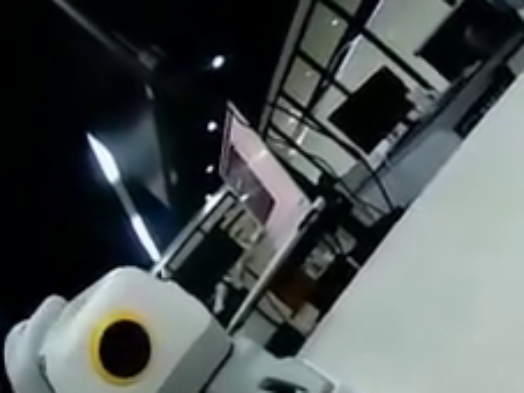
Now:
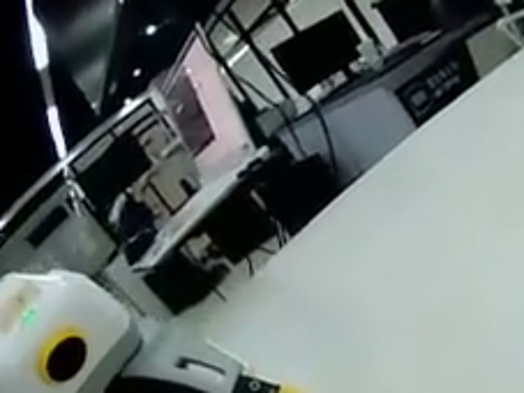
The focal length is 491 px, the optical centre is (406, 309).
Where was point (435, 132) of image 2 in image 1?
[476, 140]
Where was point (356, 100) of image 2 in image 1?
[420, 145]
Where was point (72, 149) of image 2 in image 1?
[165, 251]
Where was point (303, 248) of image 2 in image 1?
[370, 275]
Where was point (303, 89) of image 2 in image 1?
[370, 147]
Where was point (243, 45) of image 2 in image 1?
[305, 122]
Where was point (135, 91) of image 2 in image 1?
[212, 187]
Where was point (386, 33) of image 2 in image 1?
[435, 77]
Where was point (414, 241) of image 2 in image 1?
[445, 239]
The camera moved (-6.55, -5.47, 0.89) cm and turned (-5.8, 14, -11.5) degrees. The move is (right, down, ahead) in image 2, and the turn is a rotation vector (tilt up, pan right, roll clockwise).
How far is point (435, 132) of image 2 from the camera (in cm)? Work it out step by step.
Match in image 1: (476, 140)
Lens distortion: too large to triangulate
Estimated depth ≈ 71.4 cm
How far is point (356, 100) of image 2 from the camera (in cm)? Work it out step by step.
Match in image 1: (420, 145)
Lens distortion: too large to triangulate
Estimated depth ≈ 217.2 cm
